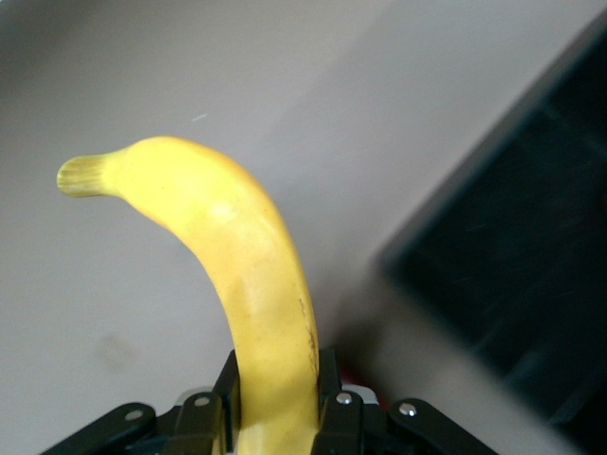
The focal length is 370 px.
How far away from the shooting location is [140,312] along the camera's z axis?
30.8cm

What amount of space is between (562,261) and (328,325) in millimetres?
215

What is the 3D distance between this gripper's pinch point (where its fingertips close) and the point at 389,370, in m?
0.18

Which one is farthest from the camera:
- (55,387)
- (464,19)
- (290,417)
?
(464,19)

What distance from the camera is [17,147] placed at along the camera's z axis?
1.009 ft

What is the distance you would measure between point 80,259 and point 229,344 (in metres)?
0.14

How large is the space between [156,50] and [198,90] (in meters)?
0.05

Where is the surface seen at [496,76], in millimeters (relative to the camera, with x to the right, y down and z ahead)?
(170, -139, 326)

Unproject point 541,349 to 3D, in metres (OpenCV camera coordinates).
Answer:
(0.206, 0.104, 0.320)

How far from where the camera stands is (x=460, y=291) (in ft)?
1.05

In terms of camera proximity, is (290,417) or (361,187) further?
(361,187)

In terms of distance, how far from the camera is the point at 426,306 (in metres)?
0.32

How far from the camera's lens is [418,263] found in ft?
1.04

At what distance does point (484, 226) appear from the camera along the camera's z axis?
1.055 feet

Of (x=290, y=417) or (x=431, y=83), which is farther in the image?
(x=431, y=83)

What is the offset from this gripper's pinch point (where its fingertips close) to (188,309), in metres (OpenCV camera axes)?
(-0.089, 0.003, 0.144)

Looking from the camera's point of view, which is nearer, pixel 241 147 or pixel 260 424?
pixel 260 424

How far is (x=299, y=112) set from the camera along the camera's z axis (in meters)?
0.32

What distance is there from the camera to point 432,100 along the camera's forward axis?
323 mm

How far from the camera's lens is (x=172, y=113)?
314 mm

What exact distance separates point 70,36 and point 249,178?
0.948 feet

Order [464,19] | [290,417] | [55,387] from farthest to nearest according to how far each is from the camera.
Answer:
1. [464,19]
2. [55,387]
3. [290,417]

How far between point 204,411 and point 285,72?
284 mm

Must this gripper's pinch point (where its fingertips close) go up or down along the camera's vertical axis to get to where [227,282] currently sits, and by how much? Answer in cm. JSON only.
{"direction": "up", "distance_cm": 4.4}

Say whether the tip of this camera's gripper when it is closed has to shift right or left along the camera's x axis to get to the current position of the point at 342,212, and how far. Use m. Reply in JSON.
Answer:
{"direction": "right", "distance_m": 0.042}

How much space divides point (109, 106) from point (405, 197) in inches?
10.48

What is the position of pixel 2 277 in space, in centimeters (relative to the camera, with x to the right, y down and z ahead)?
(-25.4, 3.8, 30.4)
